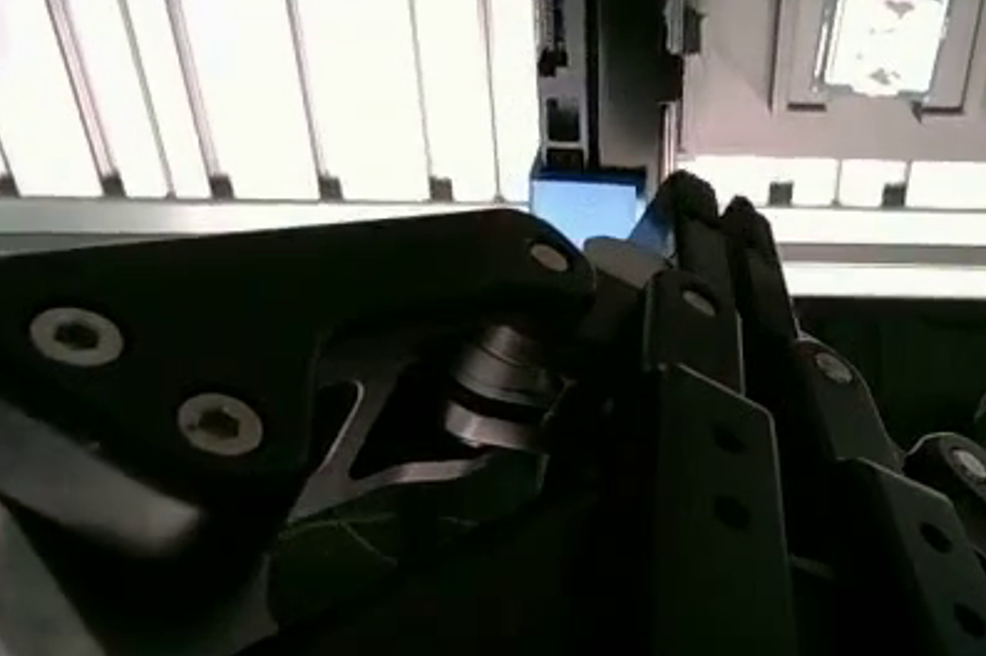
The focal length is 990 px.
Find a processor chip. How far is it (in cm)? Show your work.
Location: (880, 38)
Edge pixels: (824, 30), (940, 42)
Apparent span = sqrt((940 - 824)^2 + (42 - 30)^2) = 117 px
Actual span ≈ 3.5 cm
Depth = focal length * actual span / apparent span = 990 * 3.5 / 117 = 29.6 cm
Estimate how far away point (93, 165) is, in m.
0.345
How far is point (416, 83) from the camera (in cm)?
32.6
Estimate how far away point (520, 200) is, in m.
0.347
